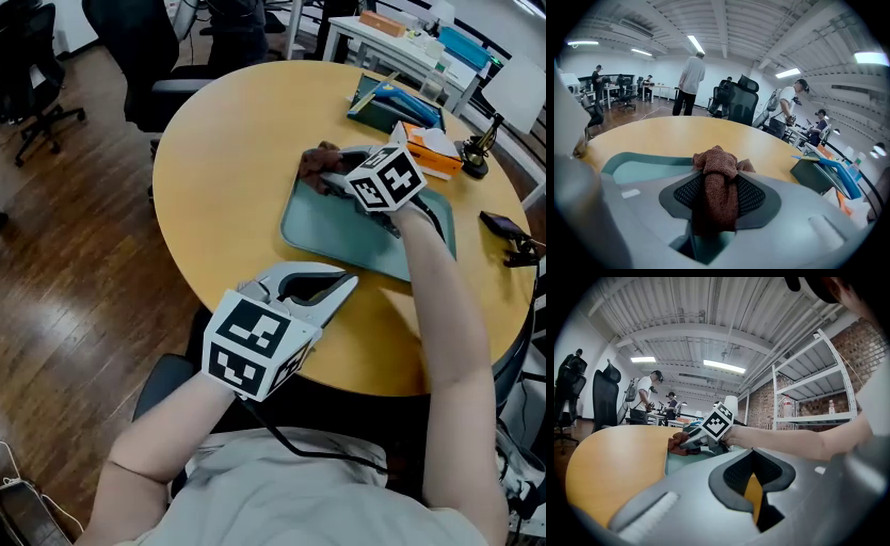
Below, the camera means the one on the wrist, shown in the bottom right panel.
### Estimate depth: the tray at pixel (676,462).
0.17 metres

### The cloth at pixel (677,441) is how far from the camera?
0.23 metres

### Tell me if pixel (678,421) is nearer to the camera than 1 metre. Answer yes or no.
No

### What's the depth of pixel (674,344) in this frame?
1.88 metres

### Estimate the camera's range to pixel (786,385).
1.61 metres

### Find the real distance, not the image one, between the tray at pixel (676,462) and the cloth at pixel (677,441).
0.07 metres

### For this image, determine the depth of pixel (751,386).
3.51 metres

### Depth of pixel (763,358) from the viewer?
2.07 metres

